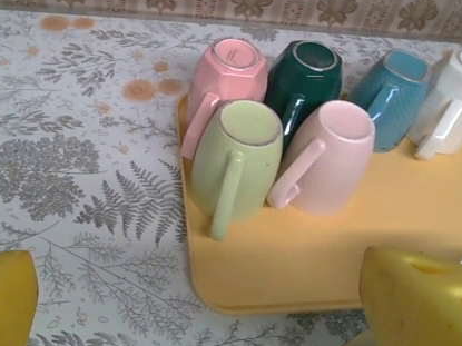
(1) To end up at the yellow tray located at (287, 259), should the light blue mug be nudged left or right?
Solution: left
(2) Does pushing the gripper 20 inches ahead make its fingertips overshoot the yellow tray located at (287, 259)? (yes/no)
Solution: yes
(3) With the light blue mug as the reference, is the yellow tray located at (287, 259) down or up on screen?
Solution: down
